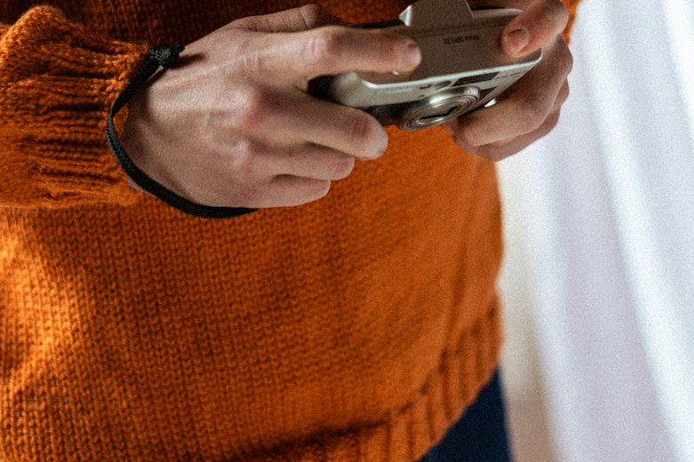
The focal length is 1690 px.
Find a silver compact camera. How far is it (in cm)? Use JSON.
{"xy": [442, 67], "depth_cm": 88.5}
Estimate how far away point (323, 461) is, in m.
1.065
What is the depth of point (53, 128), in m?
0.906
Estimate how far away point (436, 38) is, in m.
0.890
